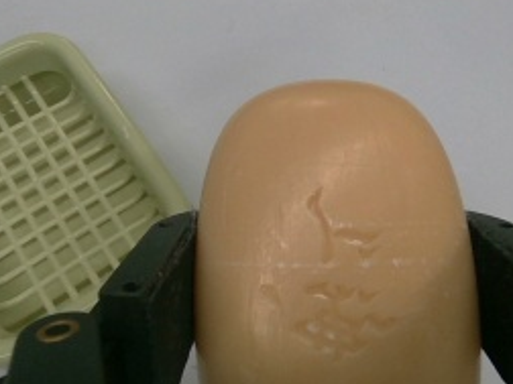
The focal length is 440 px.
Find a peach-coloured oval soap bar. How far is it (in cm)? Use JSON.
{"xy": [338, 344], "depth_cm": 7.2}
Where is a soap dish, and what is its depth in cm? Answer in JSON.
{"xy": [27, 181], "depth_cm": 17.5}
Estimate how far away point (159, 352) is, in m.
0.071
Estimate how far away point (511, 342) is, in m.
0.077
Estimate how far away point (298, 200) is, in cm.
7.8
